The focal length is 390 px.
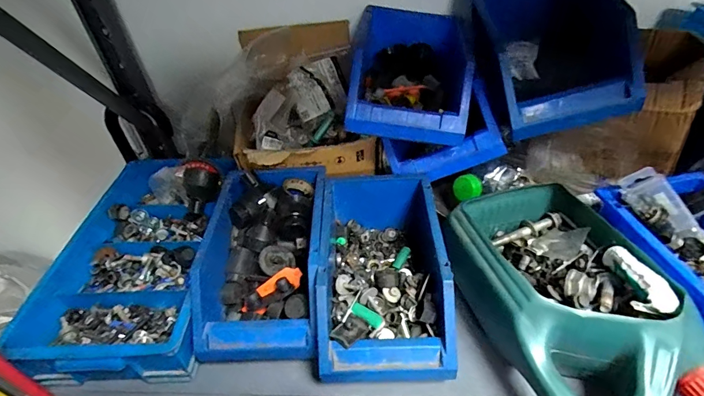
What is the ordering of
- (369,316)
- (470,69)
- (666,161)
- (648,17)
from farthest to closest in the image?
(648,17), (666,161), (470,69), (369,316)

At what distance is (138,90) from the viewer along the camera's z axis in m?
0.743

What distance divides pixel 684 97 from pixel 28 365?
82.1 centimetres

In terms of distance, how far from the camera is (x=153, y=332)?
0.474m

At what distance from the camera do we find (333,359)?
1.361 ft

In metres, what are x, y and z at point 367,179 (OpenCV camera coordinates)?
(0.022, -0.027, 0.566)

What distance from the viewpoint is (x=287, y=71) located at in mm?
672

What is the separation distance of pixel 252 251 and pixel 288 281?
2.98 inches

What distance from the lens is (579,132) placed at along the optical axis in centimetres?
55.6

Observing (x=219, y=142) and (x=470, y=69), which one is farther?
(x=219, y=142)

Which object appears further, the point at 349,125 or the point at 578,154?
the point at 578,154

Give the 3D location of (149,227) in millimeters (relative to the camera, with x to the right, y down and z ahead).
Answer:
(-315, 45, 600)

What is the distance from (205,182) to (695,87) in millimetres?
668

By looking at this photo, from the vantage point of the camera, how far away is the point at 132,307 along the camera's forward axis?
48.9 cm

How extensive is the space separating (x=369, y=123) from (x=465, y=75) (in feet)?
0.449

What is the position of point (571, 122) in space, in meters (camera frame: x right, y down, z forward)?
(0.270, -0.092, 0.474)

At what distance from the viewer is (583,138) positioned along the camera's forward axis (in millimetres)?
557

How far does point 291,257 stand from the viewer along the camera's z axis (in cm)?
52.8

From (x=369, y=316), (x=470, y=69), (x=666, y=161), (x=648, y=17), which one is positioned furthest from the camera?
(x=648, y=17)

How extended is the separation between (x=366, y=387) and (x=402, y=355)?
62mm

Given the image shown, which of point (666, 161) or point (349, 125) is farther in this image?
point (666, 161)

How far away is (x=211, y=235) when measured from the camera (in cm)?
47.1

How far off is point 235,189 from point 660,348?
513mm
